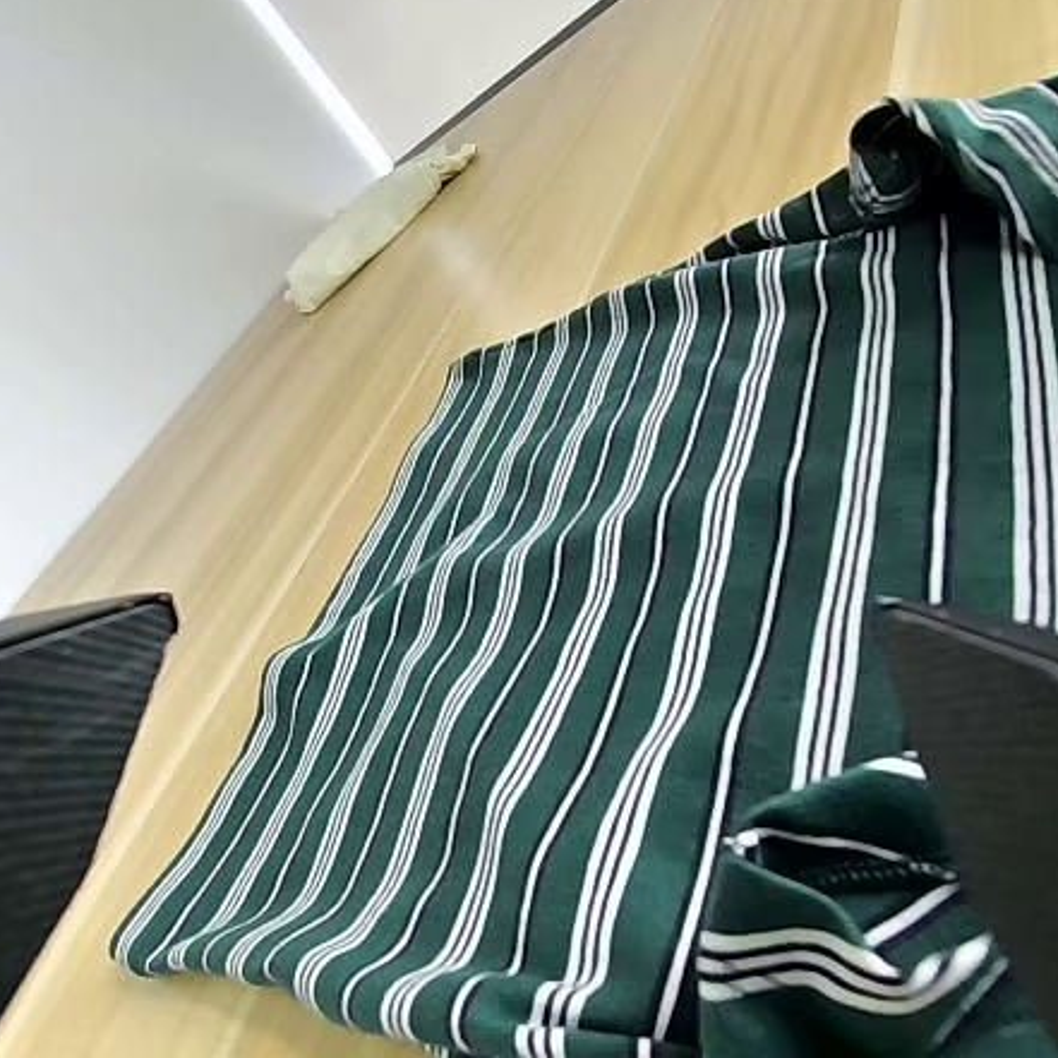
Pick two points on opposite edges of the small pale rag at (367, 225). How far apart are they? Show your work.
True size ≈ 20.3 cm
Edge pixels: (288, 299), (448, 150)
Size in pixels = √((448 − 288)² + (299 − 150)²) = 219 px
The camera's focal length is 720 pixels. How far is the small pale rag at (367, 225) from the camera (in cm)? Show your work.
Depth = focal length × true size ÷ size in pixels = 720 × 20.3 ÷ 219 = 66.7 cm
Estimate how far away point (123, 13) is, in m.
0.749
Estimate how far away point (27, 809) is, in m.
0.064
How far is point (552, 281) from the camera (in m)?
0.387
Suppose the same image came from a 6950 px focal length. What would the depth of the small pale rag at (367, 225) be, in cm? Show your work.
Depth = focal length × true size ÷ size in pixels = 6950 × 20.3 ÷ 219 = 644.2 cm
